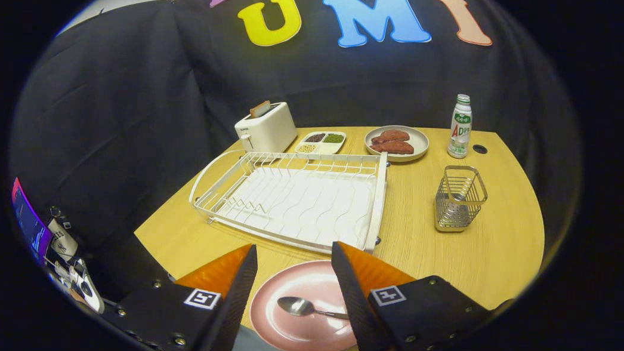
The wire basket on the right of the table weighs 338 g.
**Question:** What is the distance between the divided snack tray located at (321, 141) and the metal spoon located at (302, 307), measured point to point in centimetres? Answer in a sentence.
**Answer:** The Euclidean distance from the divided snack tray located at (321, 141) to the metal spoon located at (302, 307) measures 55.9 cm.

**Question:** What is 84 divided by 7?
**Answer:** It is 12.

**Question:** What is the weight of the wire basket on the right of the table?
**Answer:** 338 g

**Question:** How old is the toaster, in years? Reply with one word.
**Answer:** Unknown

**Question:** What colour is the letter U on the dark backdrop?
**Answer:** The letter U is yellow.

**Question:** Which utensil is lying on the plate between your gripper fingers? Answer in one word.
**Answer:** Spoon

